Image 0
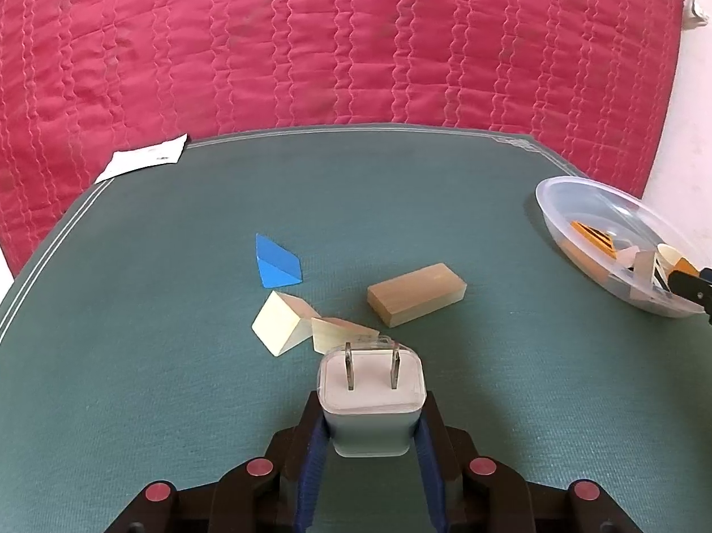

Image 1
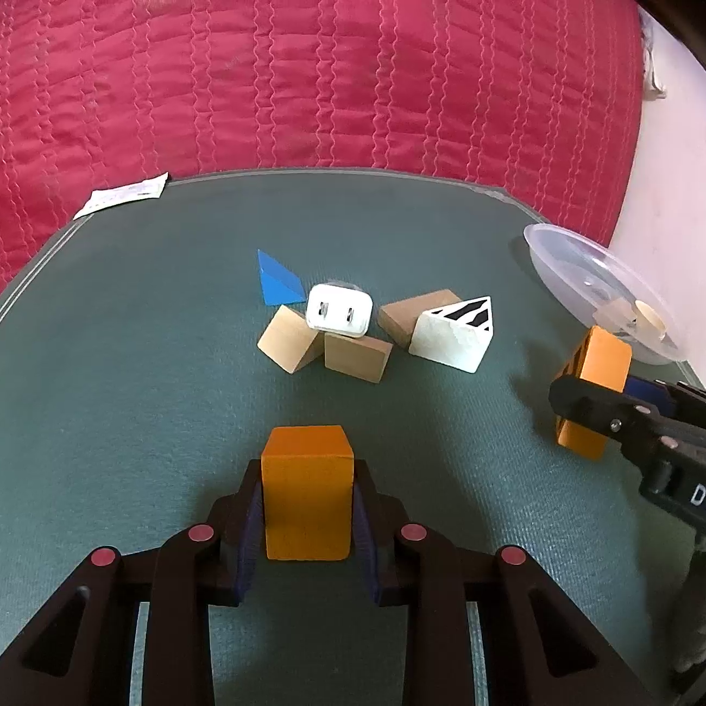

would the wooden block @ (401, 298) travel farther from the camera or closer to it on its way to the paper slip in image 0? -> farther
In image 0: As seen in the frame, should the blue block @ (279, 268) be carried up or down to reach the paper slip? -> up
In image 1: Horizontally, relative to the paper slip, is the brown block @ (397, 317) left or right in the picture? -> right
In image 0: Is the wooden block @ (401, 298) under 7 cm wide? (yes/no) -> yes
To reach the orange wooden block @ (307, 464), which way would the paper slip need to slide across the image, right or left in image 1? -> right
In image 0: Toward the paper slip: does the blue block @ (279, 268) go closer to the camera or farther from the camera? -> farther
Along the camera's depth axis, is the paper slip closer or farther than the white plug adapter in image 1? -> farther
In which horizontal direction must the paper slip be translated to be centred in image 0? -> right
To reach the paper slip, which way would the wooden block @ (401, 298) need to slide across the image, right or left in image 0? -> left
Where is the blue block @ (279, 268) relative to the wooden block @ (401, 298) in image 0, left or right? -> left
